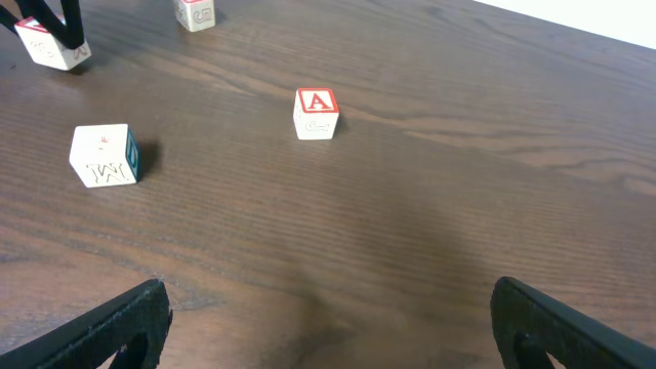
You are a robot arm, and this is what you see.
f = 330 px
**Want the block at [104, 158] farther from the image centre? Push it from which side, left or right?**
Right.

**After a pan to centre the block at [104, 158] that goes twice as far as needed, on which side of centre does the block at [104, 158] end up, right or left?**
Right.

